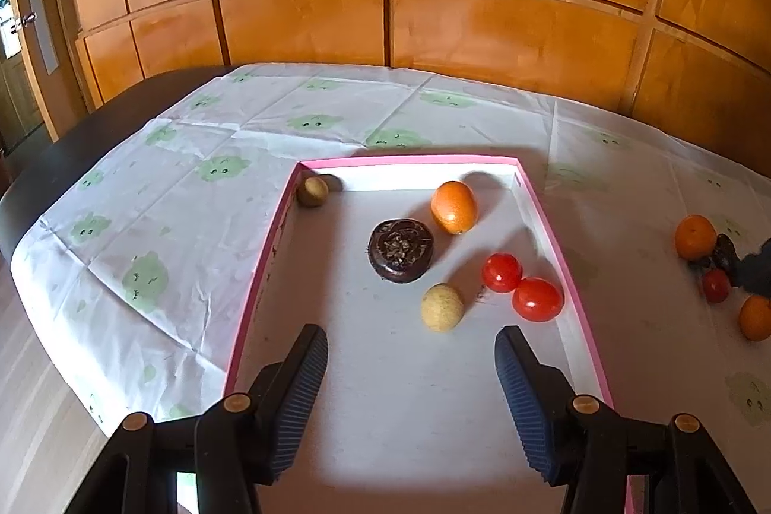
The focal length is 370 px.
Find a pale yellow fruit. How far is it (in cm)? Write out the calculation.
Position in the image: (443, 307)
Endpoints: (432, 287), (451, 330)
Size in pixels = √((451 - 432)² + (330 - 287)²) = 47 px
Real size ≈ 2.7 cm
Depth = focal length · real size / size in pixels = 370 · 2.7 / 47 = 21.3 cm
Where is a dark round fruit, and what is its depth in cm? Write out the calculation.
Position in the image: (401, 249)
Endpoints: (367, 251), (434, 251)
Size in pixels = 434 - 367 = 67 px
Real size ≈ 4.2 cm
Depth = focal length · real size / size in pixels = 370 · 4.2 / 67 = 23.2 cm
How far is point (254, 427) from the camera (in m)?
0.069
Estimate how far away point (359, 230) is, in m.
0.269
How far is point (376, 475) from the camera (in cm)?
14.9
